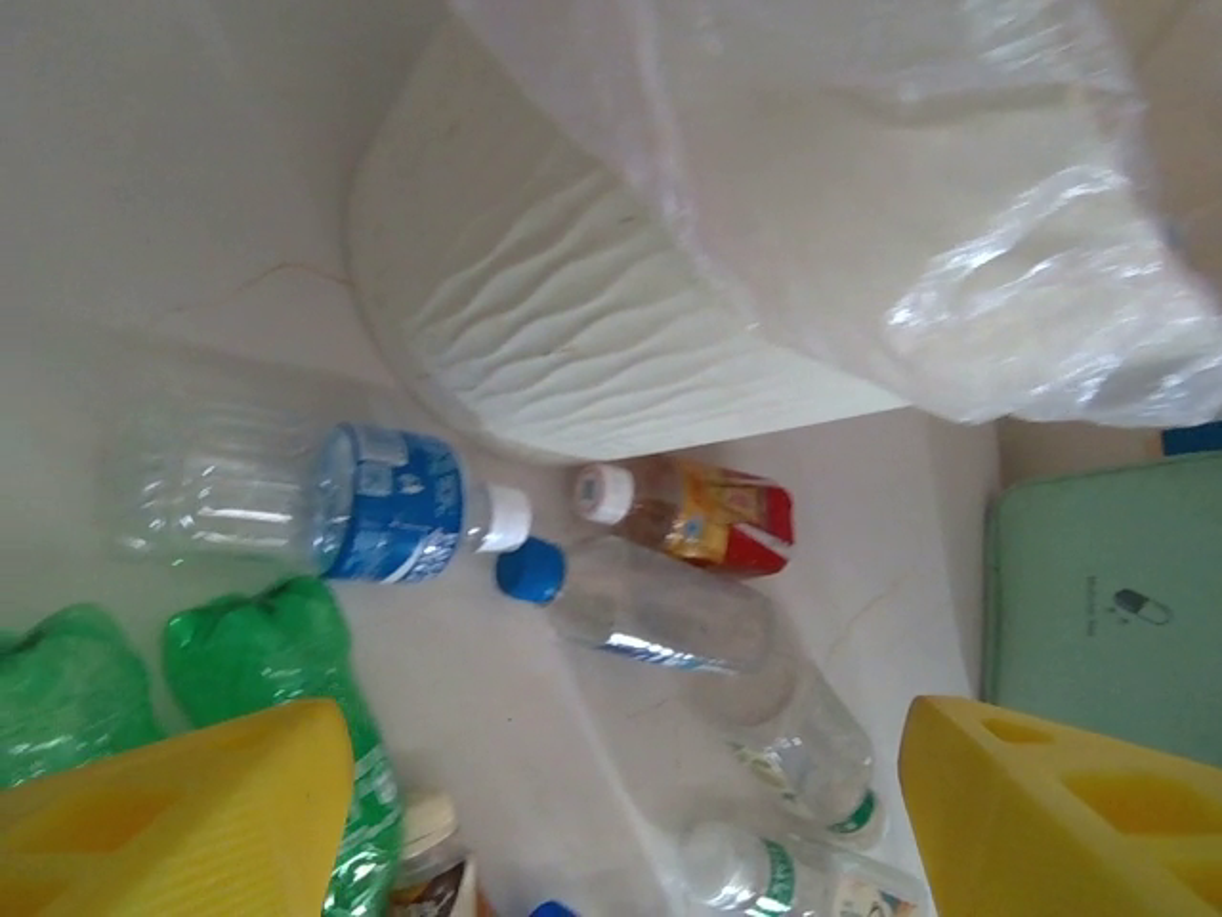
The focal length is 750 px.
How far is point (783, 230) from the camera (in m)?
0.167
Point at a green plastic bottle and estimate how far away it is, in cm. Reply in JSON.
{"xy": [243, 654], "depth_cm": 25.1}
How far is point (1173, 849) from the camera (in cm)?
5.8
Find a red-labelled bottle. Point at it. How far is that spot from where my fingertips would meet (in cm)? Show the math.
Where the fingertips would meet: pixel (624, 736), depth ≈ 9.4 cm
Red-labelled bottle: pixel (722, 520), depth ≈ 40.5 cm
Ahead = object depth - fingertip depth = 40.5 - 9.4 = 31.1 cm
Right of the fingertips ≈ 5.8 cm
Down from the fingertips ≈ -0.1 cm
Total distance = √(ahead² + right² + down²) = √(31.1² + 5.8² + (-0.1)²) = 31.6 cm
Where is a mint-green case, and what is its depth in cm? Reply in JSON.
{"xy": [1104, 558], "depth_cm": 62.3}
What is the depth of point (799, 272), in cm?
17.4
